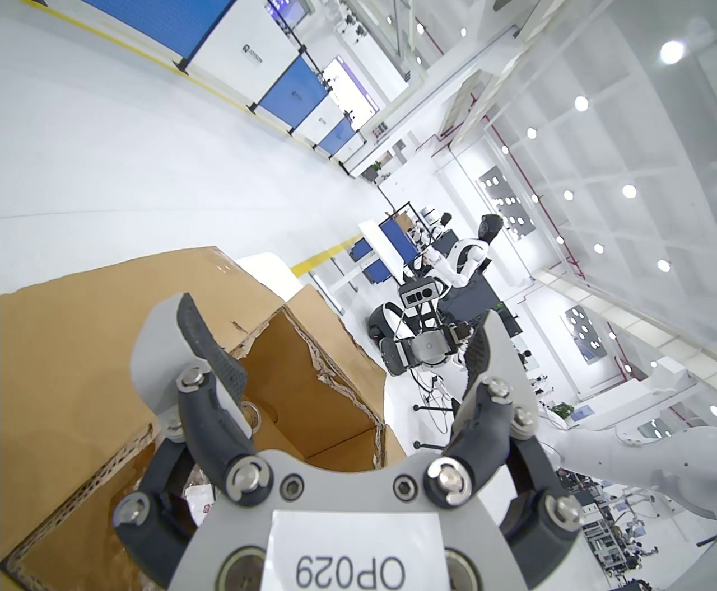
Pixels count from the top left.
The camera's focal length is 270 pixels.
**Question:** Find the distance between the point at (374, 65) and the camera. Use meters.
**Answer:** 5.748 m

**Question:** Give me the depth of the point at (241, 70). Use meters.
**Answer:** 3.240 m

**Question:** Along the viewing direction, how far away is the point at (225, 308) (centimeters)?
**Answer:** 27.1 cm

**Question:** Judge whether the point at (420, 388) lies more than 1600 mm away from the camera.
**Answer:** yes

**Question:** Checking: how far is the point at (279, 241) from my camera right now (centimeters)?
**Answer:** 234.3 cm

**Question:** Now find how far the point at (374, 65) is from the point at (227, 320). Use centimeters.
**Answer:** 767.0 cm

